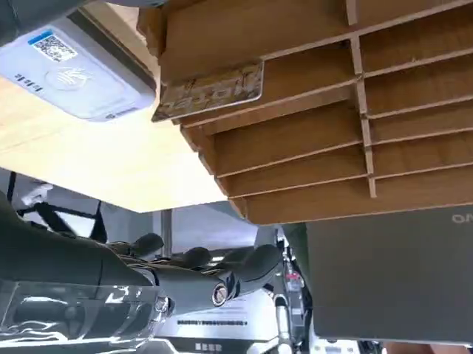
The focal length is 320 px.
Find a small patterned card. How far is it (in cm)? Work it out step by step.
Position in the image: (209, 92)
Edges: (159, 102), (263, 78)
Apparent size = √((263 - 159)² + (102 - 78)²) = 107 px
Physical size ≈ 5.3 cm
Depth = focal length · physical size / apparent size = 320 · 5.3 / 107 = 15.9 cm
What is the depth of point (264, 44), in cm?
15.7
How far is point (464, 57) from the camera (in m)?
0.16
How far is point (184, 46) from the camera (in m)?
0.18
